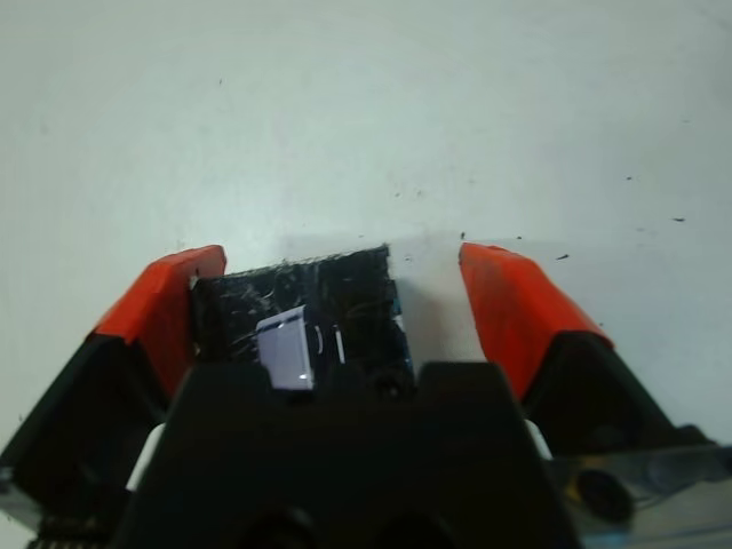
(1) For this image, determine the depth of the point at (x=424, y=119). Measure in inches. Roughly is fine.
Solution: roughly 6 in
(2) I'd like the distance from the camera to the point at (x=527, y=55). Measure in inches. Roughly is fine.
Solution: roughly 5 in
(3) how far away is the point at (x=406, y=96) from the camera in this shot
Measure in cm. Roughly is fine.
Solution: roughly 14 cm
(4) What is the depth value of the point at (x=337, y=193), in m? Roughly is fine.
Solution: roughly 0.14 m
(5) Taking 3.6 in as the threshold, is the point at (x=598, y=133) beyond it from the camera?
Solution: yes
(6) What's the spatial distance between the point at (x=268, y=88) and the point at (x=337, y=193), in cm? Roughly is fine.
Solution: roughly 6 cm
